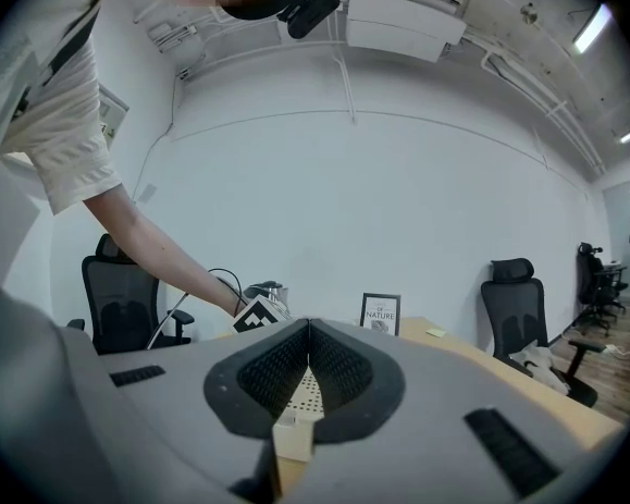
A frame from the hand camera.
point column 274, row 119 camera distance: 39 in
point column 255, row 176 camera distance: 39 in
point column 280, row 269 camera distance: 38 in
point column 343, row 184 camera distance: 37 in
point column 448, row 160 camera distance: 35 in
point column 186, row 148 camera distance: 41 in
